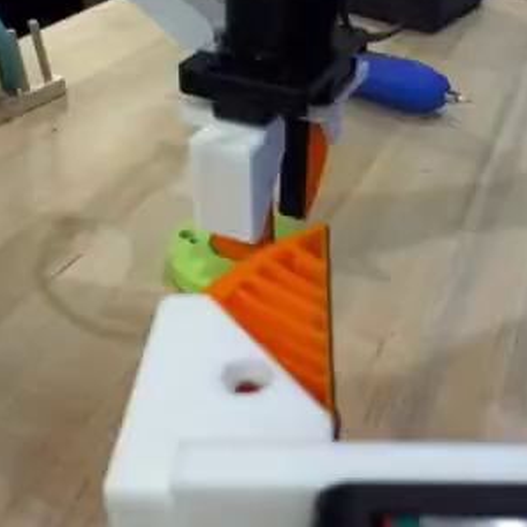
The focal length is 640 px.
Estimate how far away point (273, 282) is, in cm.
17.0
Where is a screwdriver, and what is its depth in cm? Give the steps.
Pixel: (402, 85)
Edges: (405, 112), (415, 60)
Span in pixels = √((415 − 405)² + (112 − 60)²) = 53 px
True span ≈ 4.9 cm
Distance from the camera = focal length × true span / span in pixels = 640 × 4.9 / 53 = 59.2 cm
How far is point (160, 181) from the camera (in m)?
0.51
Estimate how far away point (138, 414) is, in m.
0.12
